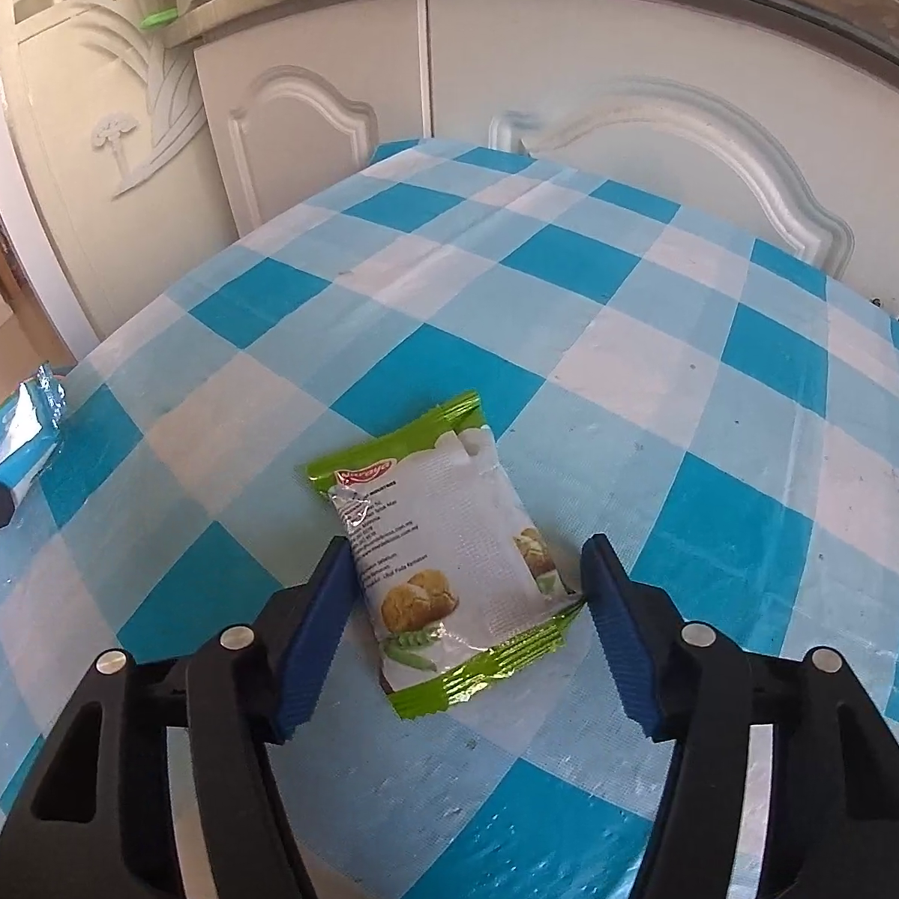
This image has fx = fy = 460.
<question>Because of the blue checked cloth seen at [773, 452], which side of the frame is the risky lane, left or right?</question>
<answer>Right.</answer>
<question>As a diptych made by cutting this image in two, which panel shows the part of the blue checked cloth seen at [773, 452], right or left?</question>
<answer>Right.</answer>
